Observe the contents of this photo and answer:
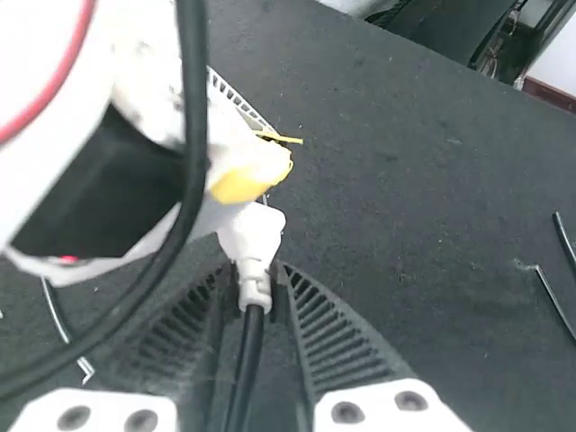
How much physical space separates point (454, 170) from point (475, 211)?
3.6cm

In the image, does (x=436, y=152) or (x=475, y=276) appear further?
(x=436, y=152)

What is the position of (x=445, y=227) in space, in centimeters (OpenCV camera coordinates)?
(11.0, 1.1, 27.8)

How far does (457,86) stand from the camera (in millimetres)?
357

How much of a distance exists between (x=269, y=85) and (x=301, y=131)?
0.054 meters

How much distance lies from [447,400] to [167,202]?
20.5cm

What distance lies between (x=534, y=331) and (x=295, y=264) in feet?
0.489

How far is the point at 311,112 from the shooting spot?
32.0 centimetres

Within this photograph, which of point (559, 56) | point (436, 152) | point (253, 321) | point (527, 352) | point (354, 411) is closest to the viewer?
point (354, 411)

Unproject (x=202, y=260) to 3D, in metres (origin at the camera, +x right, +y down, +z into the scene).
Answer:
(-0.048, 0.030, 0.244)

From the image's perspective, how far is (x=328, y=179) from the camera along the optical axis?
0.288 m

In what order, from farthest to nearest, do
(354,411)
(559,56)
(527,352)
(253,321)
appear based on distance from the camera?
(559,56) → (527,352) → (253,321) → (354,411)

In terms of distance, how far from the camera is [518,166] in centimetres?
31.6

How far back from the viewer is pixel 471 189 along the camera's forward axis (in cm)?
29.8

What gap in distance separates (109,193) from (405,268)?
21.6 cm

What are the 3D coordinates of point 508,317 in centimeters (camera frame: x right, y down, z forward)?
(13.7, 6.5, 25.0)

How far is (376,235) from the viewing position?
0.269 m

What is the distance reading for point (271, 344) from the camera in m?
0.221

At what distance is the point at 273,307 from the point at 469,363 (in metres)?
0.164

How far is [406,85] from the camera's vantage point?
0.350 m

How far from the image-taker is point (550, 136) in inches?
13.26

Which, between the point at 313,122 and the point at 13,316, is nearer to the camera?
the point at 13,316

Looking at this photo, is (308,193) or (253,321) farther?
(308,193)
